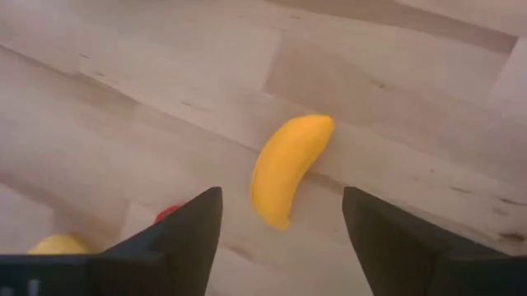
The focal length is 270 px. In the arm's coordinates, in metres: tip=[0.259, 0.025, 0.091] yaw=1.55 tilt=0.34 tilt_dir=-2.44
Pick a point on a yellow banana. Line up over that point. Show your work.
Yellow banana: at (295, 145)
Spot straight below the gripper: (302, 164)
Error right in the picture ≈ -0.005 m
Error up in the picture ≈ 0.014 m
Picture right, in the arm's axes = (cos(yaw), sin(yaw)) = (cos(1.55), sin(1.55)) = (0.021, 1.000)
Picture up, in the arm's axes = (-sin(yaw), cos(yaw)) = (-1.000, 0.021)
Move = error right × picture right + error up × picture up = -0.005 × (0.021, 1.000) + 0.014 × (-1.000, 0.021) = (-0.014, -0.005) m
Target = tip + move = (0.259, 0.025) + (-0.014, -0.005) = (0.245, 0.020) m
Distance to move = √((-0.014)² + (-0.005)²) = 0.015 m
Lined up to begin with (within 0.02 m)? 0.015 < 0.02, so yes
